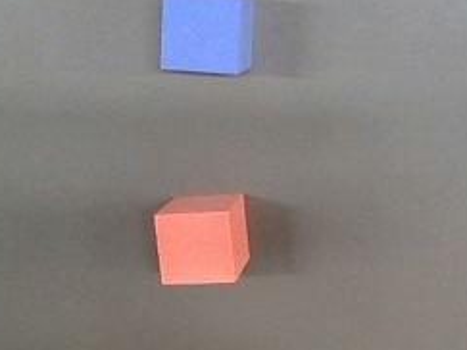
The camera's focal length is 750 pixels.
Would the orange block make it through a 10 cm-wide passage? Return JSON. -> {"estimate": true}
